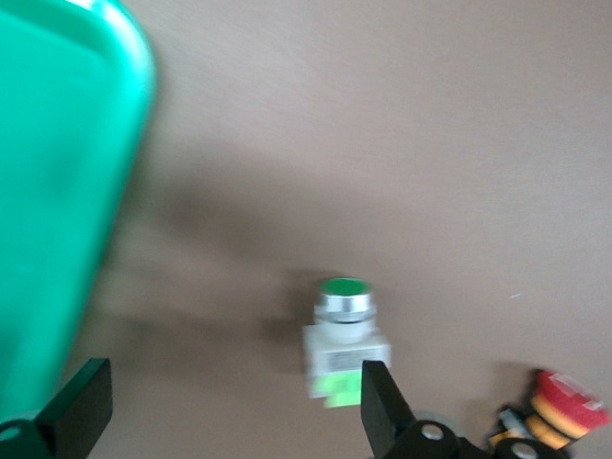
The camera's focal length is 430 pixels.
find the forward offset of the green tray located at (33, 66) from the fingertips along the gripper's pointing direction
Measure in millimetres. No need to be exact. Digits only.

48

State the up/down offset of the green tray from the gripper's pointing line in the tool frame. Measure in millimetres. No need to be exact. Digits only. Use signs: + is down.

-127

